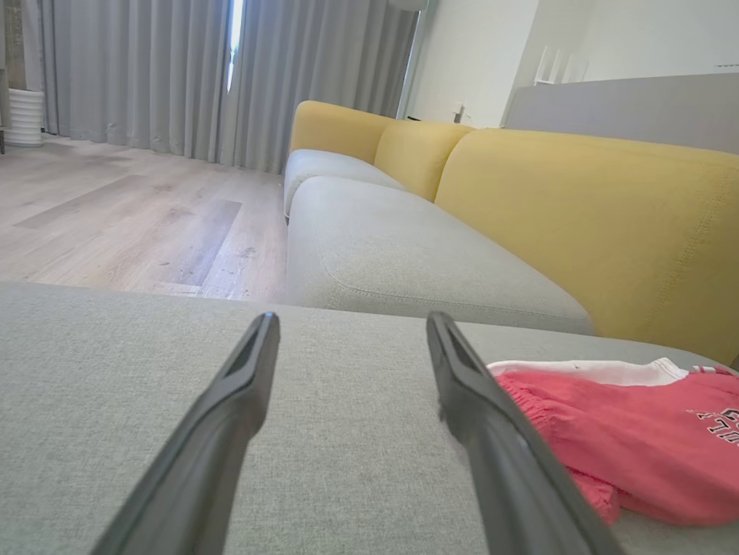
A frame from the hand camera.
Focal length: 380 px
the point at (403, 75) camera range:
3.41 m.
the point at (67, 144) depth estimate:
2.69 m.
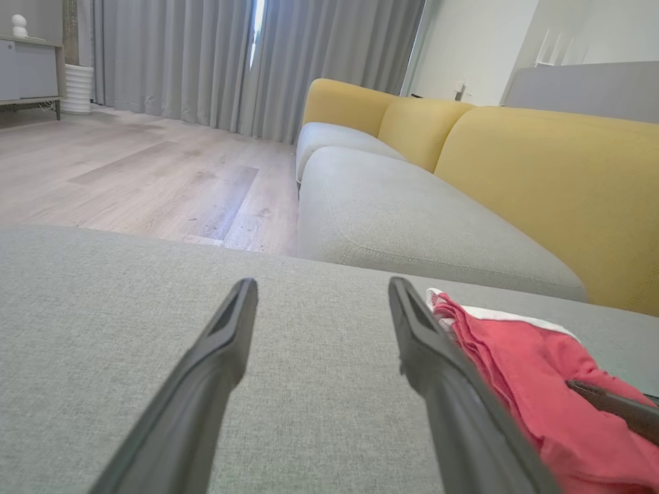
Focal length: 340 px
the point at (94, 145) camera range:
1.93 m.
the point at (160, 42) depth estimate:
3.05 m.
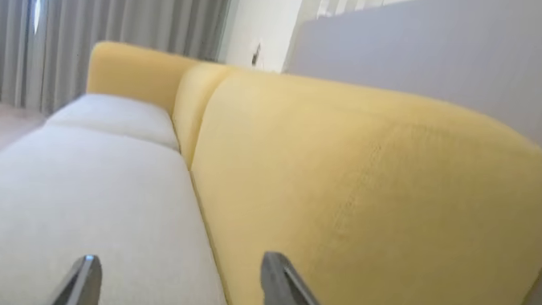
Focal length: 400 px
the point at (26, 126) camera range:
2.52 m.
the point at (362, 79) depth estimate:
1.14 m.
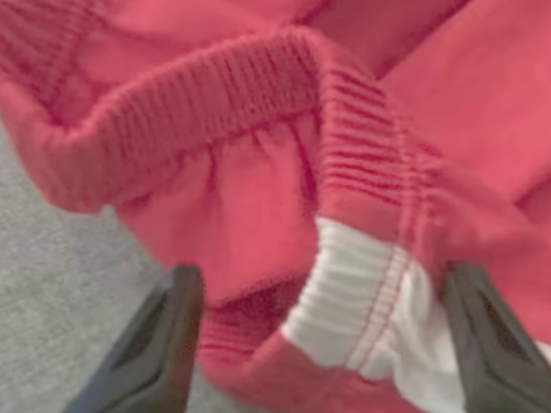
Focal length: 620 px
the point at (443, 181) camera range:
0.11 m.
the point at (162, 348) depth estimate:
0.08 m.
